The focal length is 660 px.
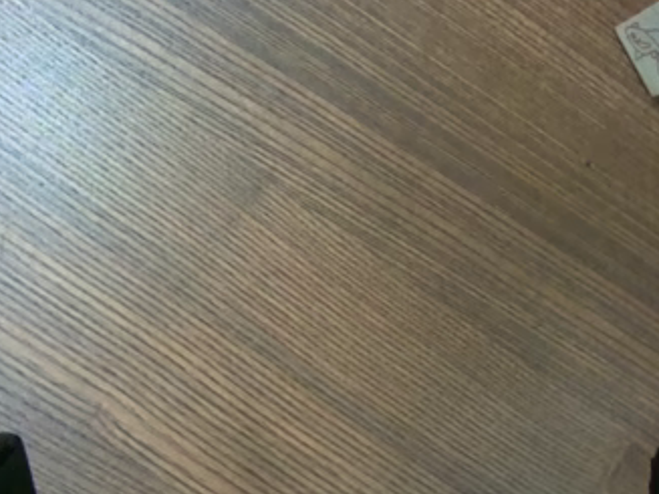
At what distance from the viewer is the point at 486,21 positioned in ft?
0.789

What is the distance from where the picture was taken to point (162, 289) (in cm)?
22.0

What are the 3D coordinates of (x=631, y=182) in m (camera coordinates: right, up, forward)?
(0.116, 0.025, 0.246)

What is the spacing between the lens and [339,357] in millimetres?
228

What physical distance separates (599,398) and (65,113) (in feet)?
0.703

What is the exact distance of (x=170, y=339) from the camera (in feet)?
0.722

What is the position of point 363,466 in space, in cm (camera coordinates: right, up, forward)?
(1.2, -7.6, 22.8)

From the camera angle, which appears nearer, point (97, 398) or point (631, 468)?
point (97, 398)

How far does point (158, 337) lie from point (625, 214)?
17.7 cm

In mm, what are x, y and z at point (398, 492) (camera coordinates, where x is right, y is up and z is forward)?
(24, -86, 229)

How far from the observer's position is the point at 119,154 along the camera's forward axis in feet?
0.722

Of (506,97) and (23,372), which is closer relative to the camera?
(23,372)

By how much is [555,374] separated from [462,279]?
0.164ft

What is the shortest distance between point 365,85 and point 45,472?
0.550 ft

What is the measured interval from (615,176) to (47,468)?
8.85 inches

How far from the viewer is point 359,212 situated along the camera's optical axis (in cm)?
23.1

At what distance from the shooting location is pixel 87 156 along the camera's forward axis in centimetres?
21.9

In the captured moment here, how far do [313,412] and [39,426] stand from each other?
0.088 meters

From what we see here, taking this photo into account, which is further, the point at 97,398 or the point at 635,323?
the point at 635,323

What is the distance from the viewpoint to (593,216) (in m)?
0.243

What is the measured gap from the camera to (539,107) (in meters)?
0.242
